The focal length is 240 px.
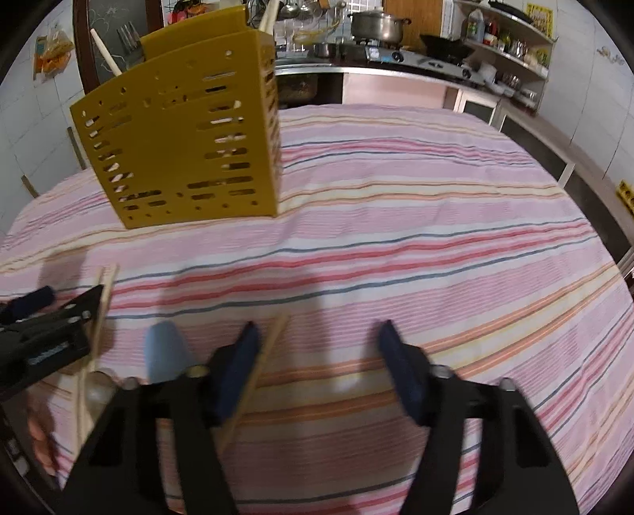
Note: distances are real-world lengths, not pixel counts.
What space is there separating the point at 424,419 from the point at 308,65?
3.266ft

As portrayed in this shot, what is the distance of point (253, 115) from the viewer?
121mm

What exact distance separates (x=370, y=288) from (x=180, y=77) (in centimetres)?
16.8

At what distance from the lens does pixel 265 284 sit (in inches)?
5.45

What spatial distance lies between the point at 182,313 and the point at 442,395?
136 mm

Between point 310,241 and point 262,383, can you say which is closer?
point 262,383

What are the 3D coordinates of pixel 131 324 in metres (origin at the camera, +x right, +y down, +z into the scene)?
(-0.120, 0.041, 0.120)

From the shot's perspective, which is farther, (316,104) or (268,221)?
(316,104)

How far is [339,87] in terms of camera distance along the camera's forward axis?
2.549 feet

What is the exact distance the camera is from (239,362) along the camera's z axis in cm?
8.8

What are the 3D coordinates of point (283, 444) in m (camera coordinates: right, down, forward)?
(-0.016, 0.084, 0.087)

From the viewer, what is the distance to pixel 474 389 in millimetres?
65

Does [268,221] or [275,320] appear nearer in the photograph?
[275,320]

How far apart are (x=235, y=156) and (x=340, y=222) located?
8.5 cm

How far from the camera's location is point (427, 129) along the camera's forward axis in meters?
0.275

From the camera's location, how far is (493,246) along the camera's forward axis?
0.509ft

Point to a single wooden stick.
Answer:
[256, 364]

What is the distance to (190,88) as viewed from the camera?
99mm
